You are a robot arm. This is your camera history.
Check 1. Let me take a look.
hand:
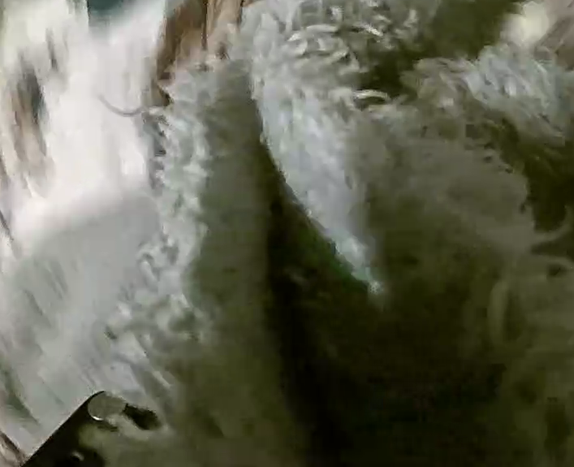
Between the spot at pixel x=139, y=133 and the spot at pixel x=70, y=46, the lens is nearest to the spot at pixel x=139, y=133.
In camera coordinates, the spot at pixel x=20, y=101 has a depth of 50.4 cm.
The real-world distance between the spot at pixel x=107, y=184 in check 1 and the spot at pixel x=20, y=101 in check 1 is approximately 28.0 cm.
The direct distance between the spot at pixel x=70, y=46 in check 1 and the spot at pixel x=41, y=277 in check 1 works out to 22.2 cm.
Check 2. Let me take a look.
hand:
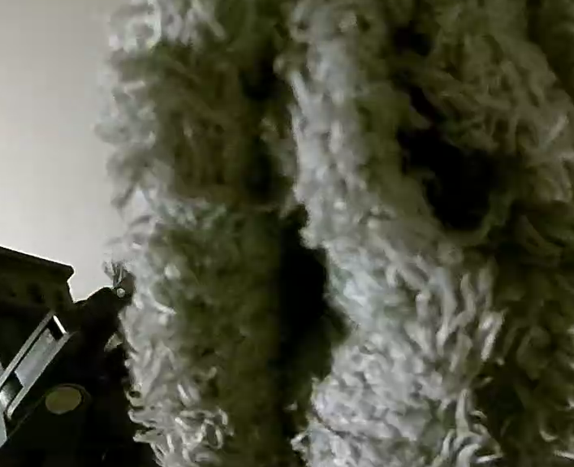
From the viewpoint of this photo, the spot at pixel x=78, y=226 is 179.6 cm away.
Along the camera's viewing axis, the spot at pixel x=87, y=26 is 177.6 cm out.
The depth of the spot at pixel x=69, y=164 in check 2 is 177.8 cm.
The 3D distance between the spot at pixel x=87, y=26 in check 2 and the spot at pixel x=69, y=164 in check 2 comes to 55.0 cm.
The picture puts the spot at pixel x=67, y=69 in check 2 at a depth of 175.4 cm.
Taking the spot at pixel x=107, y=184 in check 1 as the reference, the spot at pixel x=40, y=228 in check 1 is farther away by 6.6 cm.
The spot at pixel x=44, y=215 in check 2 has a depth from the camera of 174.6 cm.
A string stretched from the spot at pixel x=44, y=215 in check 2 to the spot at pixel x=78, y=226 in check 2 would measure 14.3 cm.
